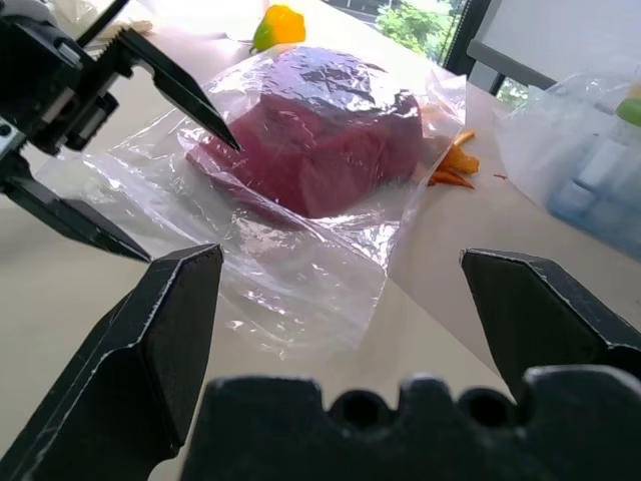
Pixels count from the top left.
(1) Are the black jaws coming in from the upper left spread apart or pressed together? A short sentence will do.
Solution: The jaws at the upper left are spread apart.
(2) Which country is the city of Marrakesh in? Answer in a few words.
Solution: Morocco
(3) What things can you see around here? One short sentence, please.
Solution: I can see a dark red item in a clear plastic bag, a yellow pepper-like object, some orange pieces, another clear bag and black gripper jaws on a pale table.
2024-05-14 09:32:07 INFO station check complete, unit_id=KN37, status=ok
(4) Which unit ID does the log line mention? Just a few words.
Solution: KN37
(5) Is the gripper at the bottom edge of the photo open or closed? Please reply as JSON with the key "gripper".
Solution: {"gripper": "open"}
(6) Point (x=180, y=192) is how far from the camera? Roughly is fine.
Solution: About 12 in.
